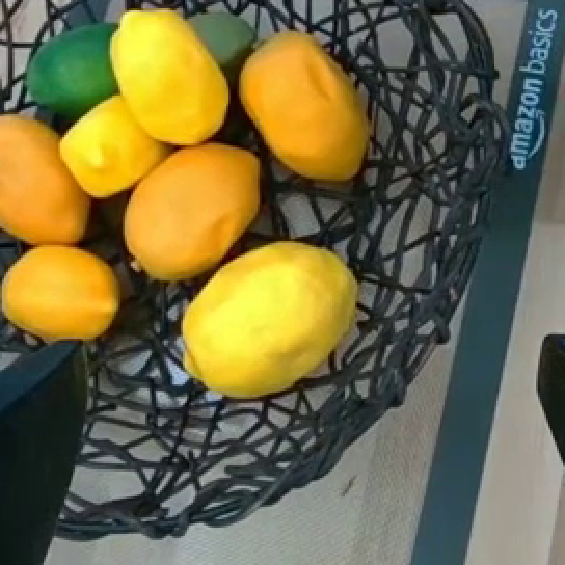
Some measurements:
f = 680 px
After rotating the image 180 degrees, is the yellow lemon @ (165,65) on the left or right of the yellow fruit @ (271,316)?
=> right
To find the yellow lemon in a copy of this photo rotated 180 degrees, should you look on the left or right?
=> right
Reading the picture as a north-up map, is the yellow lemon further south than the yellow fruit @ (271,316)?
=> no
